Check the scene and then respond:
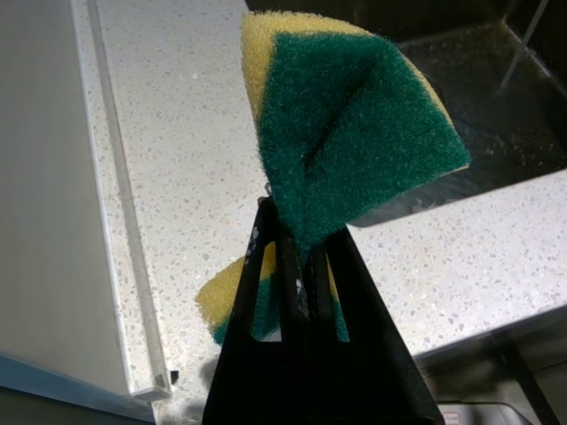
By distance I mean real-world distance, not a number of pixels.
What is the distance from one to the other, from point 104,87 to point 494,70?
25.45 inches

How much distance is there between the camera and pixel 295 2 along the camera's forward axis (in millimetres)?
631

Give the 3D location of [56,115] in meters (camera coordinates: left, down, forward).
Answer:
(0.141, -0.061, 0.264)

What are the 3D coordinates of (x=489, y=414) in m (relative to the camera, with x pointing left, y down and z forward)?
(-0.411, 0.406, 0.878)

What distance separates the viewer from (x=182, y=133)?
0.387 metres

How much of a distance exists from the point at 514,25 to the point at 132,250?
77.6 centimetres

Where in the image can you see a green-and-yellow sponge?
(352, 126)

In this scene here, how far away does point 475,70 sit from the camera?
0.750m

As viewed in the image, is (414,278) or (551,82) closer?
(414,278)

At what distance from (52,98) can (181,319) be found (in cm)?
17.0

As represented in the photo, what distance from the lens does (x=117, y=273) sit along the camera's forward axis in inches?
10.82

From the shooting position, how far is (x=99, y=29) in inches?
16.87

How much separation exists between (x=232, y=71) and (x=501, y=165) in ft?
1.458

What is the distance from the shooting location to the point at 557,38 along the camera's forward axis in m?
0.705

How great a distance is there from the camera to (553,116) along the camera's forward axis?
0.704 metres

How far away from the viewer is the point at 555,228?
1.183ft

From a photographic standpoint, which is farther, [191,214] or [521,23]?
[521,23]

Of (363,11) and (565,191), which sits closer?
(565,191)
